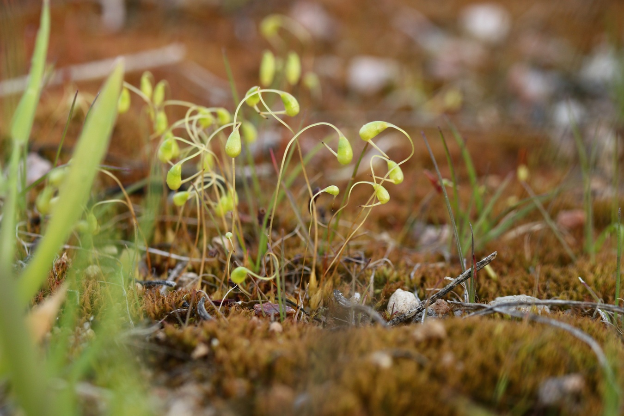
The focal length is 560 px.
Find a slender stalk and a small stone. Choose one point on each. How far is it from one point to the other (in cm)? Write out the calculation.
Slender stalk: pixel (448, 204), depth ~ 5.1 cm
Small stone: pixel (520, 307), depth ~ 5.3 cm
Difference in the image plane ~ 1.2 cm
Depth difference = 5.3 - 5.1 = 0.2 cm
Total distance = sqrt(difference in the image plane**2 + depth difference**2) = sqrt(1.2**2 + 0.2**2) = 1.2 cm
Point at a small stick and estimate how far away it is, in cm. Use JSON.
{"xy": [573, 333], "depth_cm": 4.3}
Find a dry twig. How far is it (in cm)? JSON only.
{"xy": [442, 291], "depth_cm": 5.0}
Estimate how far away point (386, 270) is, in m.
0.058
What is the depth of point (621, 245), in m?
0.065
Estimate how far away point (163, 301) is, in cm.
5.0
